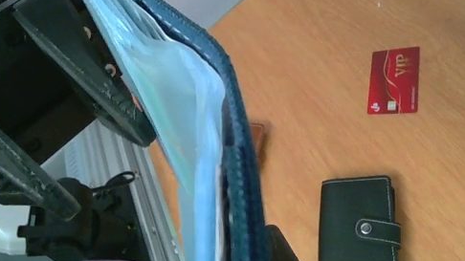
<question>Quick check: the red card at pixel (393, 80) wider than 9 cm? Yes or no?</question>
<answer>no</answer>
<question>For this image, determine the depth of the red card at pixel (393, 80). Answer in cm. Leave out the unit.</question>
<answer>42.8</answer>
